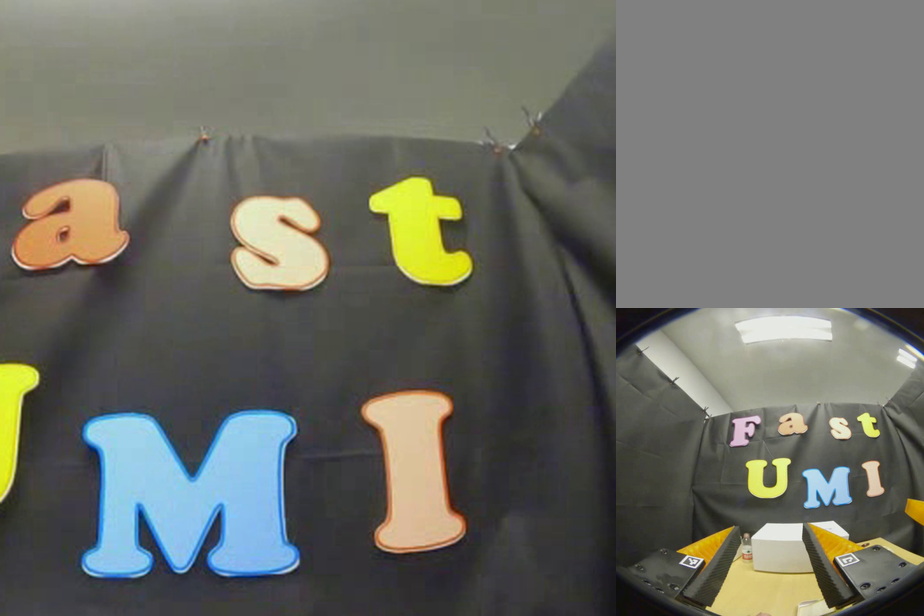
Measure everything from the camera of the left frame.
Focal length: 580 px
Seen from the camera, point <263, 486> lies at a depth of 83.0 cm.
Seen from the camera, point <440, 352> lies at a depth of 100.2 cm.
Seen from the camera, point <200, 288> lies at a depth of 98.5 cm.
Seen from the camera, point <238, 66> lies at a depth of 242.0 cm.
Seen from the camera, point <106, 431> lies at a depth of 82.6 cm.
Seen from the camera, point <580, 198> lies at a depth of 105.9 cm.
